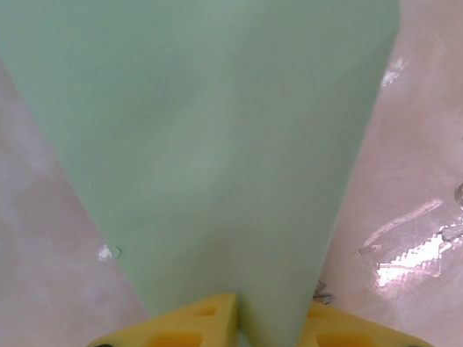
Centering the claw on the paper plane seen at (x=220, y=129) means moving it 1 centimeter to the left and 5 centimeters up.
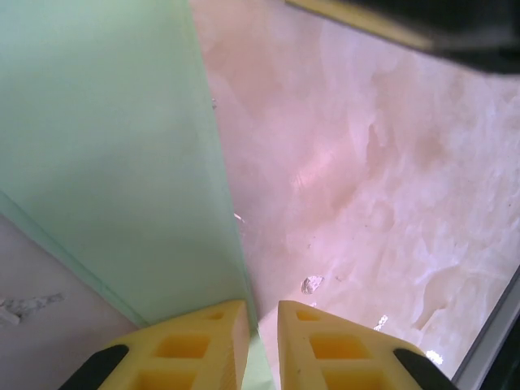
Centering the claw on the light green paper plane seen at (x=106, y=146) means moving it 3 centimeters to the left and 5 centimeters up.
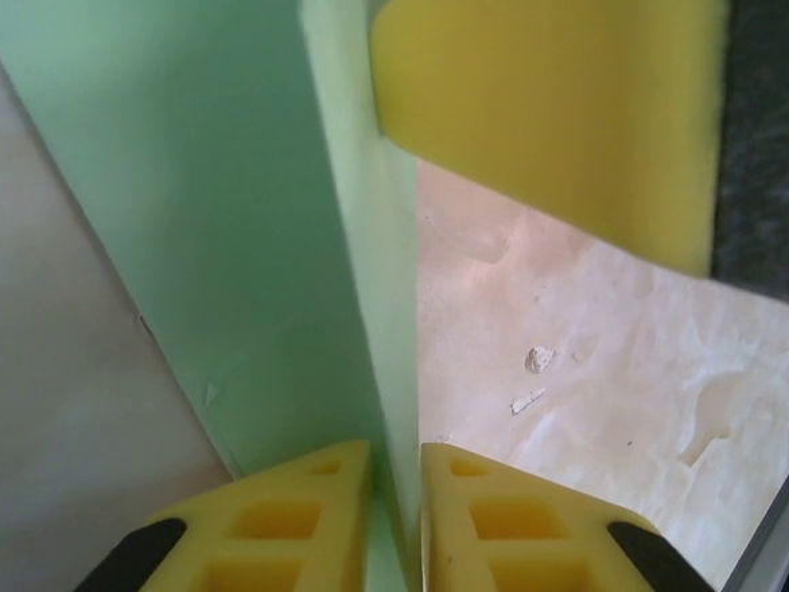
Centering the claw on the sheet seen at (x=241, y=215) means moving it 2 centimeters to the left and 5 centimeters up.
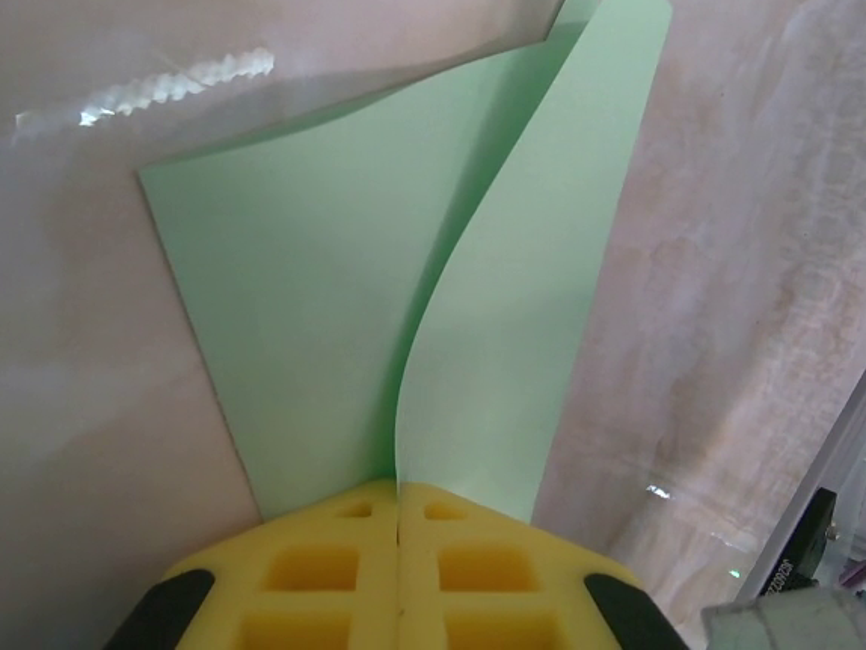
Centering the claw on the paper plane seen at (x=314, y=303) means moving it 1 centimeter to the left and 4 centimeters up.
